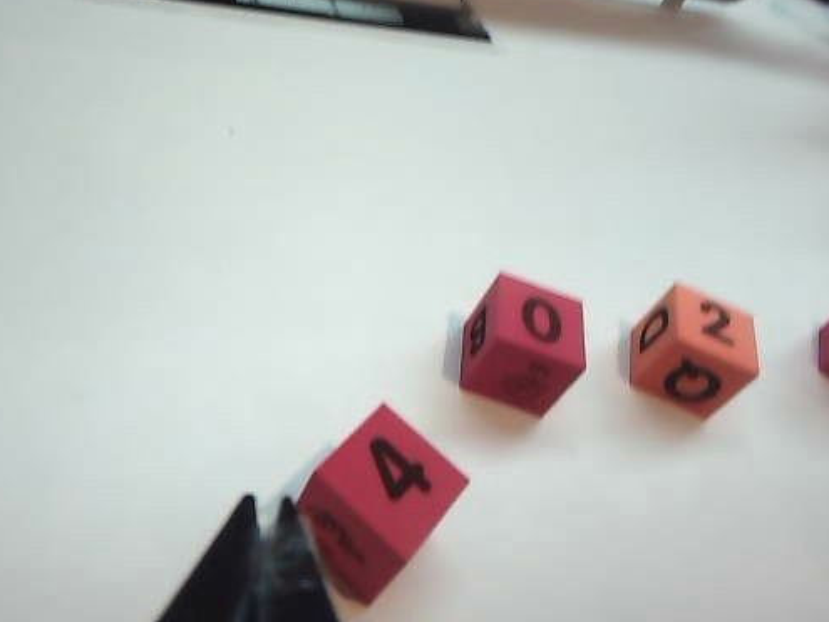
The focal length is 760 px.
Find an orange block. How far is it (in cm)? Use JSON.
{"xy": [695, 344], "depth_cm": 43.6}
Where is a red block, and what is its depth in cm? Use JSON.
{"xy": [375, 500], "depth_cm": 31.0}
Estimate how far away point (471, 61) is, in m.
0.71
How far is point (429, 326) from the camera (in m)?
0.45
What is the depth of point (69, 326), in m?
0.38
